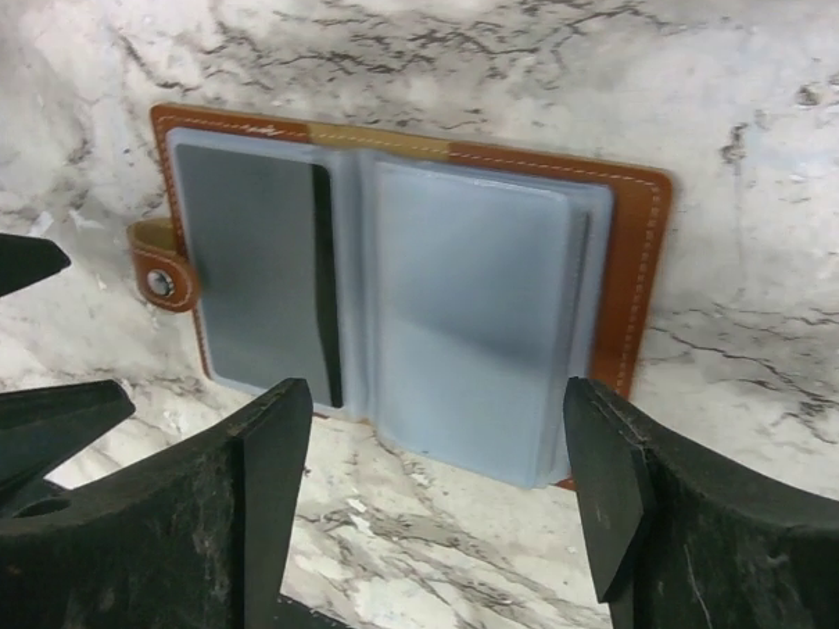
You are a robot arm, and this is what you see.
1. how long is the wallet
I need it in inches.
6.6 in
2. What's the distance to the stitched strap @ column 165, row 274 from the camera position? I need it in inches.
7.7 in
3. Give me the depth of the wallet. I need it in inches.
6.6 in
